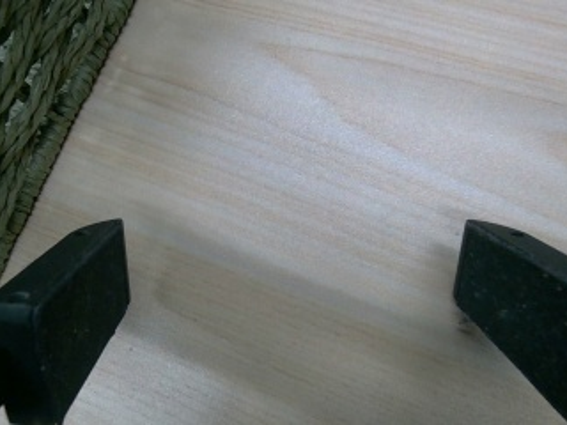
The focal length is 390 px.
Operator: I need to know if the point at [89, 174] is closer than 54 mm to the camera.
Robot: no
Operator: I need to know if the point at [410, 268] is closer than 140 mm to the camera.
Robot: yes
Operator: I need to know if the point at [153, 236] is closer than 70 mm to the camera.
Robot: no
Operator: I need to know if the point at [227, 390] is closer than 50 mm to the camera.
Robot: no
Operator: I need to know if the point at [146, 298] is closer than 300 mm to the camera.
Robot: yes
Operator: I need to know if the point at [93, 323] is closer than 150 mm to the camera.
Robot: yes
